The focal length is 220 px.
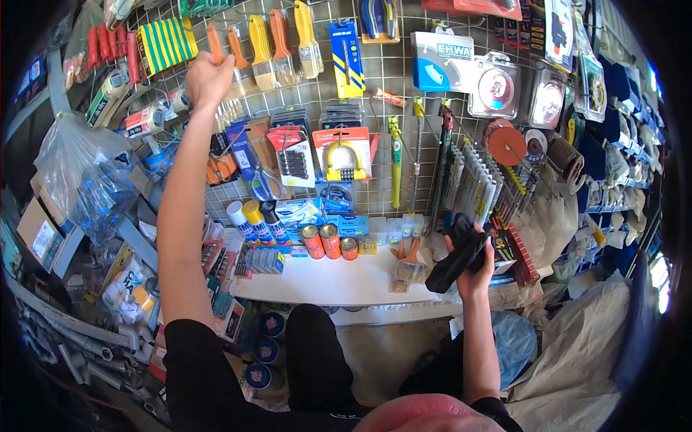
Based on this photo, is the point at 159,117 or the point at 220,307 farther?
the point at 220,307

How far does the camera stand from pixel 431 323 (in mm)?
869

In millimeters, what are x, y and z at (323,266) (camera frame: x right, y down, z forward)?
(-54, 194, 739)

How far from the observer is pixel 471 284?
1.240 feet

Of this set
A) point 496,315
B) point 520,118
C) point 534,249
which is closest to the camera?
point 520,118

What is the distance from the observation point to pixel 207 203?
80.8 centimetres

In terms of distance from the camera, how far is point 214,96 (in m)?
0.289

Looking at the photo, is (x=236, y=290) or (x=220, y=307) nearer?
(x=220, y=307)

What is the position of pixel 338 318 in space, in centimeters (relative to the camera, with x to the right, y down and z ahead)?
(-0.3, 49.5, 91.8)

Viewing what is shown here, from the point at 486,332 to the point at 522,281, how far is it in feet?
1.023

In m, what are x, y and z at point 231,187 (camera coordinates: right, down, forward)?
(-0.399, -0.079, 0.749)

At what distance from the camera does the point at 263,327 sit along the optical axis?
81.1 cm

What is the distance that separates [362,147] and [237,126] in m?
0.362

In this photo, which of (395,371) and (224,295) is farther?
(395,371)

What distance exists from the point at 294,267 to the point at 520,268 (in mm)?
766

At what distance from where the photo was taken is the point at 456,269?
423 mm

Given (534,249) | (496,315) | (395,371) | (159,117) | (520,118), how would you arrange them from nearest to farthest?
(159,117), (520,118), (534,249), (496,315), (395,371)

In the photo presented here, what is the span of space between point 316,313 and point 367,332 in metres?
0.530

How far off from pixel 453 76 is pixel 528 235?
541 millimetres

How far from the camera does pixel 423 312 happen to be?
856mm

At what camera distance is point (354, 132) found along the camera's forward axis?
0.418 metres

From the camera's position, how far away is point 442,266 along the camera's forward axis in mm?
457

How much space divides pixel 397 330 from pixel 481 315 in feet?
2.082
